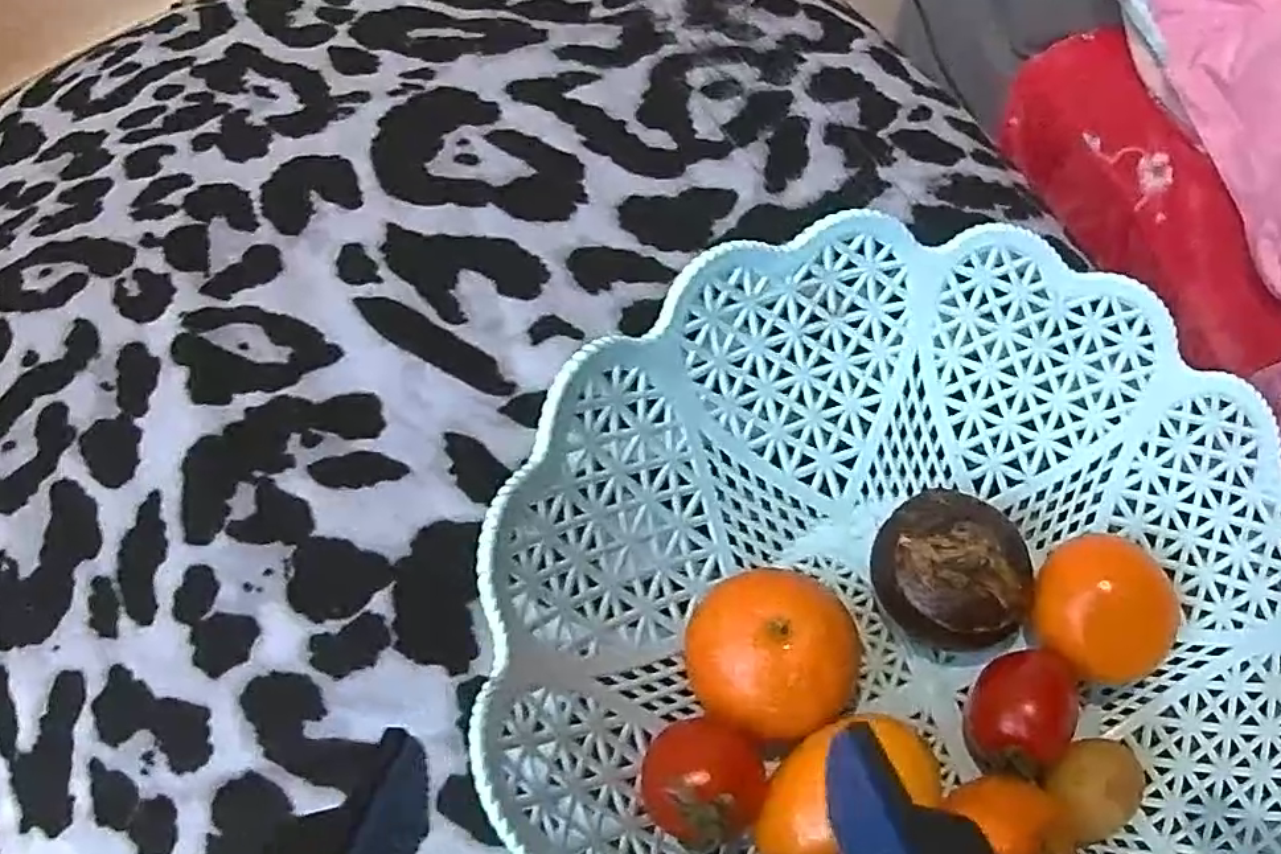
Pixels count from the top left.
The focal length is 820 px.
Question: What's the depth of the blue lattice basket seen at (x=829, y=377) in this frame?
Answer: The blue lattice basket seen at (x=829, y=377) has a depth from the camera of 208 millimetres.

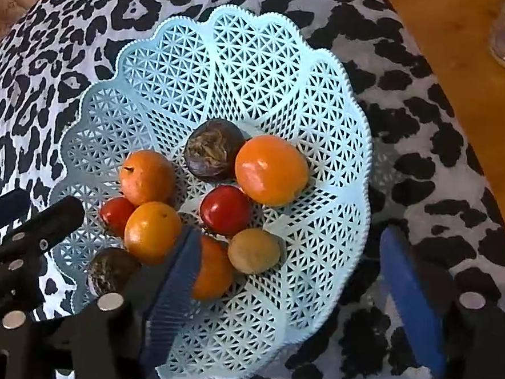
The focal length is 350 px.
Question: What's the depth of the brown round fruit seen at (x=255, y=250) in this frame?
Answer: The brown round fruit seen at (x=255, y=250) has a depth from the camera of 182 millimetres.

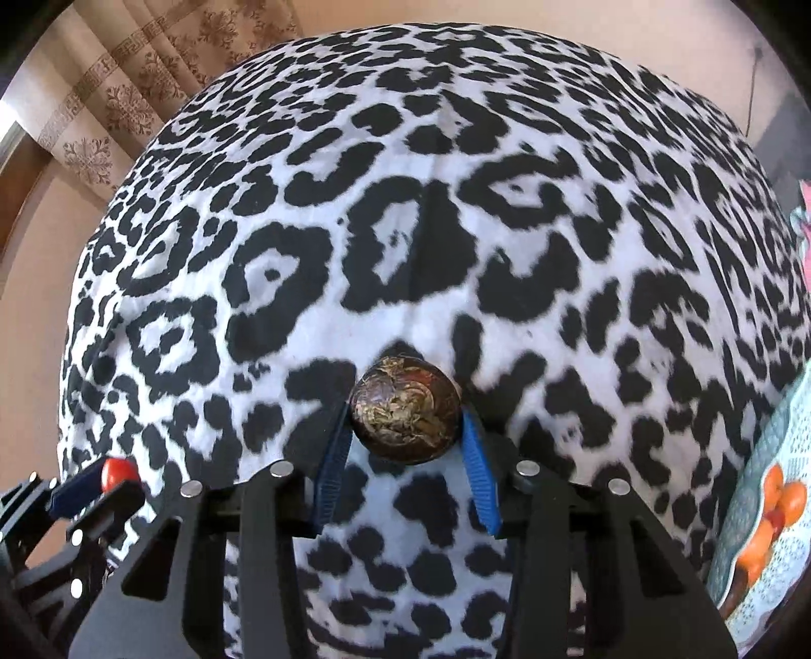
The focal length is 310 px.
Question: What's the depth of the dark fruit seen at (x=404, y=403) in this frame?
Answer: The dark fruit seen at (x=404, y=403) has a depth from the camera of 105 millimetres.

